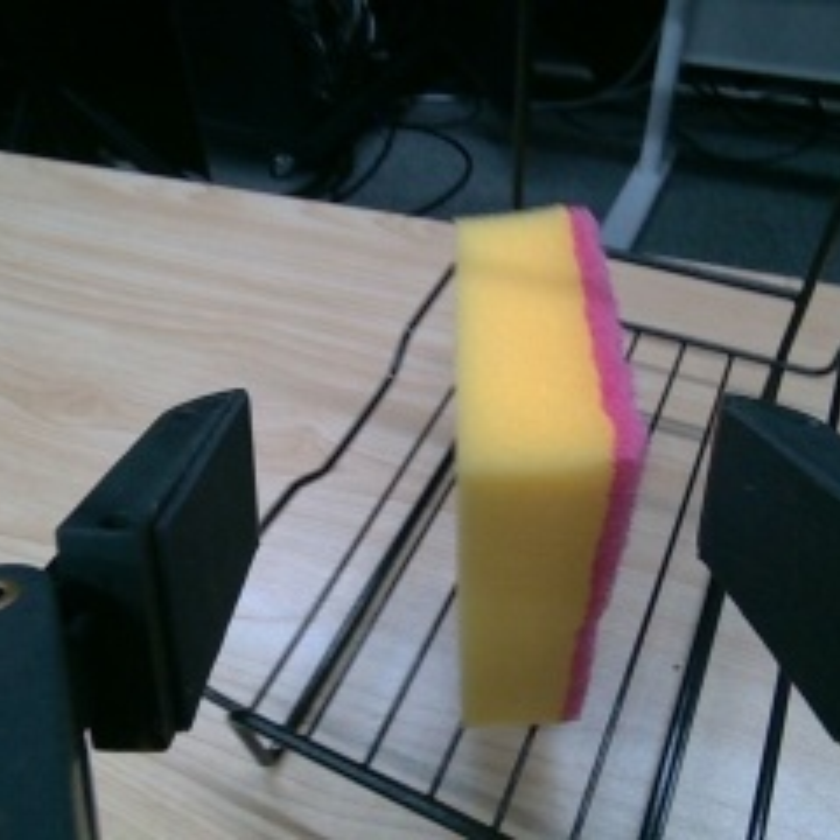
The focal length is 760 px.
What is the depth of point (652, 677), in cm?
23.8
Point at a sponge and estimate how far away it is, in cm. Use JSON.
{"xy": [551, 432], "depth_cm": 12.0}
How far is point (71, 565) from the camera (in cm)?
6.9
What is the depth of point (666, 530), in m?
0.275
